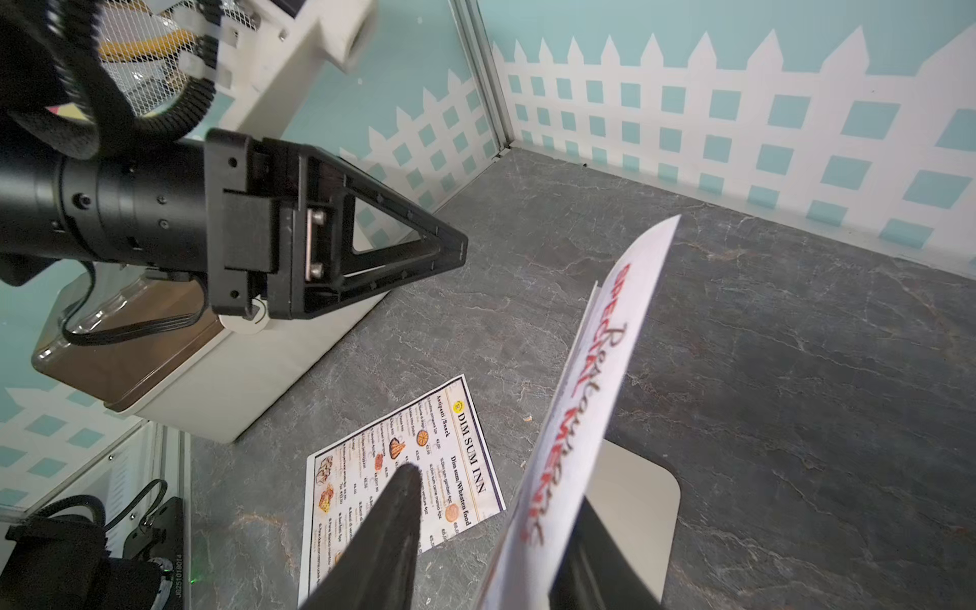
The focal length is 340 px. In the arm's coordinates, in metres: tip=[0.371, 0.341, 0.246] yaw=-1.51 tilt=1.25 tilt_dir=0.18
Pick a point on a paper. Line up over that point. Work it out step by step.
Paper: at (428, 435)
Spot straight below the gripper: (584, 592)
Gap right in the picture ~ -0.141 m
Gap up in the picture ~ 0.126 m
Picture right, in the arm's axes = (cos(yaw), sin(yaw)) = (cos(-1.51), sin(-1.51)) = (0.061, -0.998)
Picture up, in the arm's axes = (-sin(yaw), cos(yaw)) = (0.998, 0.061)
Move = gap right * picture right + gap up * picture up = -0.141 * (0.061, -0.998) + 0.126 * (0.998, 0.061) = (0.117, 0.148) m
Goal = tip + move = (0.371, 0.341) + (0.117, 0.148) = (0.488, 0.489) m
Length of the move = sqrt(0.117**2 + 0.148**2) = 0.189 m
Lined up before the move (within 0.02 m)? 0.189 >= 0.02, so no
